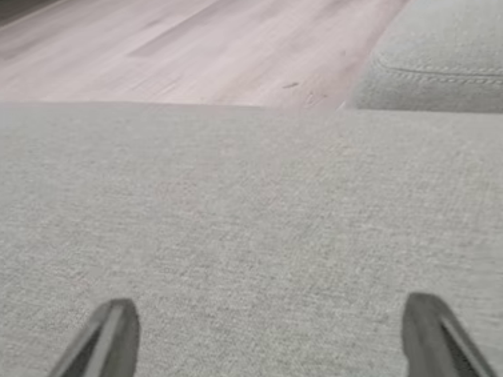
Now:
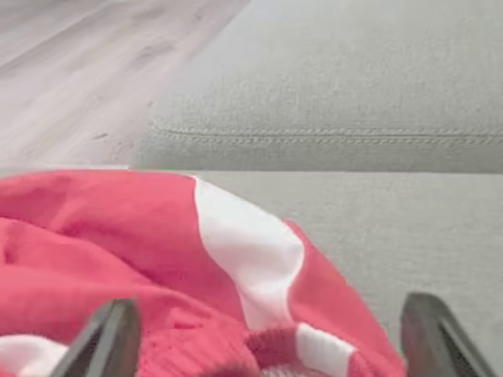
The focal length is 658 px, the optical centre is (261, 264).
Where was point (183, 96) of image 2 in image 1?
[417, 29]
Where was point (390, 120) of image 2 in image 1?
out of view
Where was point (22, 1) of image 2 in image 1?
out of view
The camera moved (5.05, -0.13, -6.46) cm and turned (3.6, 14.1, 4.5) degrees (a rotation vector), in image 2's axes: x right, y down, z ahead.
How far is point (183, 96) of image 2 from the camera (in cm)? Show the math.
Match in image 1: (417, 29)
Lens distortion: small
With the camera's turn undone = (417, 29) rotated by (-3.6, -14.1, -4.5) degrees = (235, 75)
Parallax in x = 235 - 183 = 52 px
Pixels from centre = 235 - 261 = -26 px
Depth = (focal length * move right - pixels from centre * move ahead) / parallax = (658 * 5.05 - (-26) * (-6.46)) / 52 = (3322.9 - 167.96) / 52 = 3154.94 / 52 = 60.7 cm
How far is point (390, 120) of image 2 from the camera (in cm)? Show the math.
Match in image 1: out of view, so can't triangulate
Estimated depth ≈ 52.5 cm
